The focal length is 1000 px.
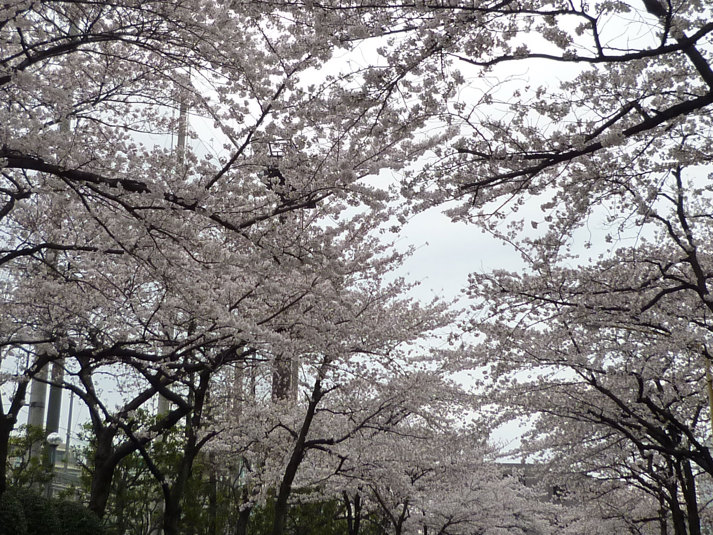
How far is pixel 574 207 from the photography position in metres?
13.4

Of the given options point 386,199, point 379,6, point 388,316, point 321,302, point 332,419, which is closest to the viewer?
point 379,6

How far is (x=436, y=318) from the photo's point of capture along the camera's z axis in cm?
2868

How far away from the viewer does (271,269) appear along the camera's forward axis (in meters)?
15.1

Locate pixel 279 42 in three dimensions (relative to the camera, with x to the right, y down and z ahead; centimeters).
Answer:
(-83, -241, 1056)

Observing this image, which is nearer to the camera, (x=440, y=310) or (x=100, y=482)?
(x=100, y=482)

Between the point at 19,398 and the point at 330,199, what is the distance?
18.8 ft

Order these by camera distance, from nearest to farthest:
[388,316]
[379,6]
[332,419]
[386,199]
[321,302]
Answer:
[379,6] < [386,199] < [321,302] < [388,316] < [332,419]

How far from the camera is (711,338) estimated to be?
71.1 feet

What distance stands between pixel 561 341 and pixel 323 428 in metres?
10.6

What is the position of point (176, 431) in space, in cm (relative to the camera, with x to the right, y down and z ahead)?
(-557, 497, 3140)

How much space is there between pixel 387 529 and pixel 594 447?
15.2m

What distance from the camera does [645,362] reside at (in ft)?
76.0

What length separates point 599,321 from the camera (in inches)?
767

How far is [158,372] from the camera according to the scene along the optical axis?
58.5 feet

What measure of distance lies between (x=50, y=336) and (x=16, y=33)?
5445 mm

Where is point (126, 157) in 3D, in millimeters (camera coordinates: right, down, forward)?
(-3089, -1474, 13252)

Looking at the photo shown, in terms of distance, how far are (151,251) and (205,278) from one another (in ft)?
4.51

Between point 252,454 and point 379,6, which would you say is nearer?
point 379,6

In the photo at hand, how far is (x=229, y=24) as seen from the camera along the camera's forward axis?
11.2 metres

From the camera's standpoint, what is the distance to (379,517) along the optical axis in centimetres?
4619

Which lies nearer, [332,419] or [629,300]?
[629,300]

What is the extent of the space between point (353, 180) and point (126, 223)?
3.02 meters
